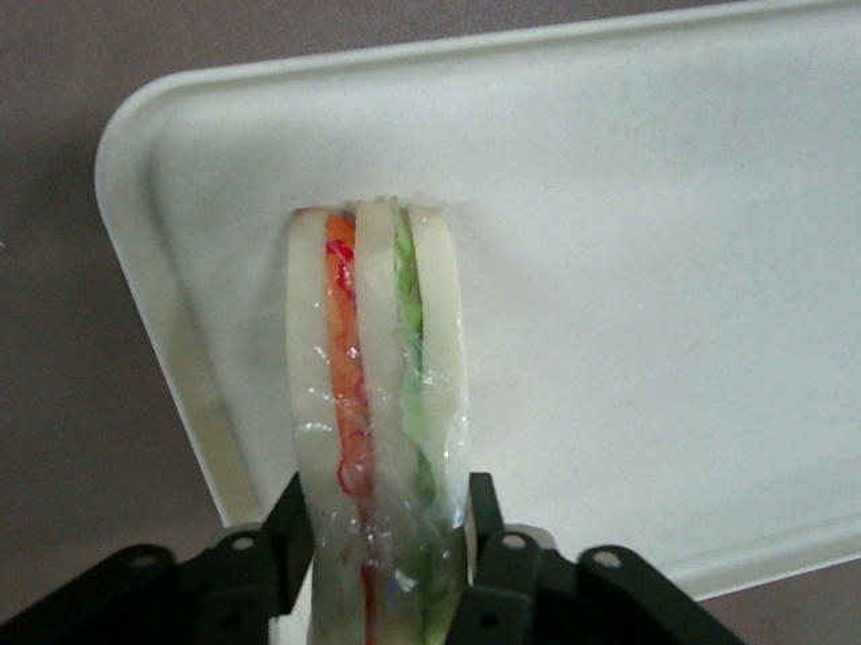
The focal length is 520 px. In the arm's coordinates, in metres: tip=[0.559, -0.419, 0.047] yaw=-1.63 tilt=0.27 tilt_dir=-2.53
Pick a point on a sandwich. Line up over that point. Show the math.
Sandwich: pixel (377, 403)
Going straight down, the gripper lands at: (395, 496)
Offset right in the image ~ -0.005 m
Offset up in the image ~ 0.044 m
Image right, in the arm's axes = (cos(yaw), sin(yaw)) = (cos(-1.63), sin(-1.63)) = (-0.059, -0.998)
Image up, in the arm's axes = (-sin(yaw), cos(yaw)) = (0.998, -0.059)
Move = offset right * image right + offset up * image up = -0.005 * (-0.059, -0.998) + 0.044 * (0.998, -0.059) = (0.044, 0.002) m
Goal = tip + move = (0.559, -0.419) + (0.044, 0.002) = (0.603, -0.417) m
Distance to move = sqrt(0.044**2 + 0.002**2) = 0.044 m
Lined up already (within 0.02 m)? 0.044 >= 0.02, so no
